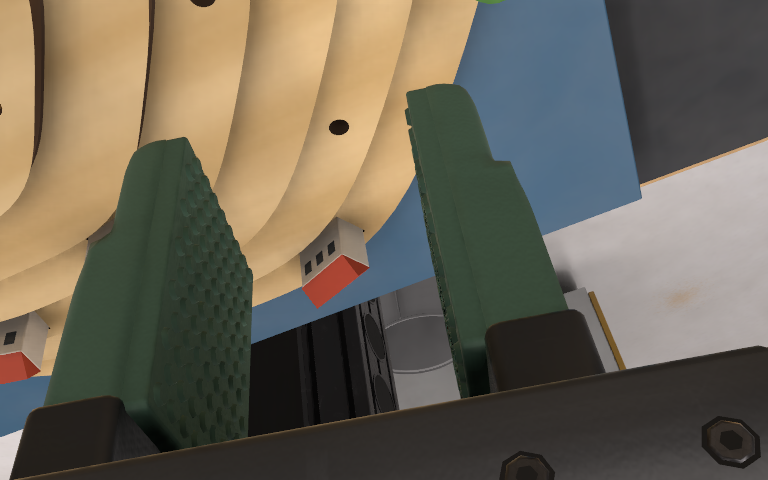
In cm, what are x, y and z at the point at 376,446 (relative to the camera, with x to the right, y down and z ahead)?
(-0.1, 1.9, 6.6)

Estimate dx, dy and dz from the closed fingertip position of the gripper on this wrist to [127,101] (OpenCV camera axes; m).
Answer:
(-0.052, -0.026, 0.042)

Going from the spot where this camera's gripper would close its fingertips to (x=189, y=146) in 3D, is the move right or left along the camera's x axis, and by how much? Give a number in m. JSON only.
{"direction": "left", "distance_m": 0.021}

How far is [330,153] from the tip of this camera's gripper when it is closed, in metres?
0.103

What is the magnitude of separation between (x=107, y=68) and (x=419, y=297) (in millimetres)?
1353

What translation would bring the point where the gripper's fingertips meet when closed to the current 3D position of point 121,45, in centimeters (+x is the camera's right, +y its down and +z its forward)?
(-4.9, -3.6, 3.1)

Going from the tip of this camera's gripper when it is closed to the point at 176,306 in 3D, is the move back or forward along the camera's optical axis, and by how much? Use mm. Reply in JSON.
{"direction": "back", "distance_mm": 33}

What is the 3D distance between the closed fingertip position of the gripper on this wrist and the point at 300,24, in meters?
0.073

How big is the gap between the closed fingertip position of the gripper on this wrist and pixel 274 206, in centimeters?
10.6

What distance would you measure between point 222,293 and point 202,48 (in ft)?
0.267

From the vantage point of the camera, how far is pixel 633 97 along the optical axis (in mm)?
284

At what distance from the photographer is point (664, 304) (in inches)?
82.21

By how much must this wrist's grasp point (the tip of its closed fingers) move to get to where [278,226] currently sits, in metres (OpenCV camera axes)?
(-0.027, 0.004, 0.124)

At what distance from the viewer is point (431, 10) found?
20.7 cm

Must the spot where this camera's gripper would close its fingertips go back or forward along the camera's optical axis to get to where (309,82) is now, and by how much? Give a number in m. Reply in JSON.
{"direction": "forward", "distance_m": 0.068}

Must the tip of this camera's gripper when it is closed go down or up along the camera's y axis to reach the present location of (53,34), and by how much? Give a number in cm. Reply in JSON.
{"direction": "up", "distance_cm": 3.7}

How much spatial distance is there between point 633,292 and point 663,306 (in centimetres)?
15.3

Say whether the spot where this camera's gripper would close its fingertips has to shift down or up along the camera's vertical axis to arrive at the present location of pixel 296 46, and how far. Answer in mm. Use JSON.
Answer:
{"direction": "up", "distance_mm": 44}

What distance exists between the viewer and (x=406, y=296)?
1.506 meters

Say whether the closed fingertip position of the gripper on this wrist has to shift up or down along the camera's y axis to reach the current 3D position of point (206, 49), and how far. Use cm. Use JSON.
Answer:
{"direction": "up", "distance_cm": 3.9}
